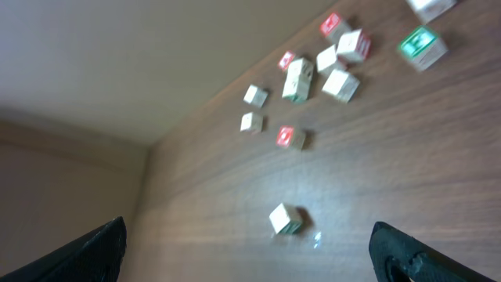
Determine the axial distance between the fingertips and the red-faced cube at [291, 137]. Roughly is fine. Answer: 0.28 meters
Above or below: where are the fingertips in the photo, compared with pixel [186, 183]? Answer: below
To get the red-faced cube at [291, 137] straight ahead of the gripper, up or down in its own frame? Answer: down
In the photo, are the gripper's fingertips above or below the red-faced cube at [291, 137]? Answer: below
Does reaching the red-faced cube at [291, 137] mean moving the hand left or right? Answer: right
